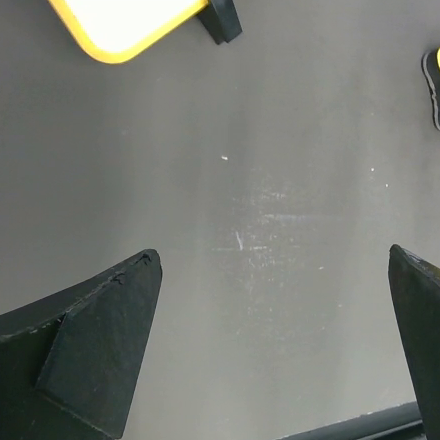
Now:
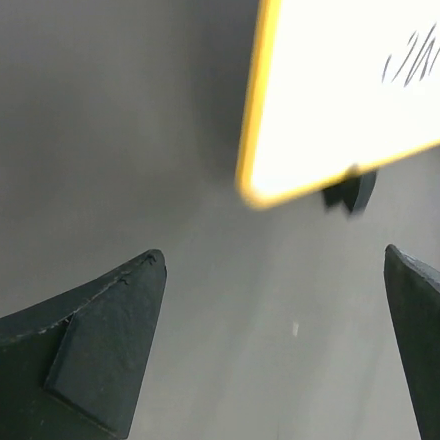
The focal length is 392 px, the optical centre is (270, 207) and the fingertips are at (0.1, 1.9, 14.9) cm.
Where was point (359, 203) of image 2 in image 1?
[229, 23]
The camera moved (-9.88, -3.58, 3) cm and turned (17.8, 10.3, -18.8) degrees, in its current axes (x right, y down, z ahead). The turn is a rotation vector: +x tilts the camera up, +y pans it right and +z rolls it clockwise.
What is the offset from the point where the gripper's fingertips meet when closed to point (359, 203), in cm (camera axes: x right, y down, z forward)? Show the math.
Same point in image 1: (229, 23)
Lens distortion: small
Without the rotation = (229, 23) rotated by (-17.8, -10.3, 18.8) degrees = (203, 138)
Shift in x = 203 - 359 = -156 px
Pixels from centre = 203 - 270 = -67 px
Depth = (focal length * move right - pixels from centre * move ahead) / shift = (392 * (-9.88) - (-67) * 3) / (-156) = (-3872.96 - (-201)) / (-156) = -3671.96 / (-156) = 23.5 cm
Right of the camera = (x - centre x) * depth / focal length = (359 - 270) * 23.5 / 392 = 5.3 cm
Down from the camera = (y - centre y) * depth / focal length = (203 - 207) * 23.5 / 392 = -0.2 cm
Offset = (right, down, depth) - fingertips = (5.3, -0.2, 23.5) - (0.1, 1.9, 14.9) = (5.2, -2.1, 8.6) cm
Between the fingers? no
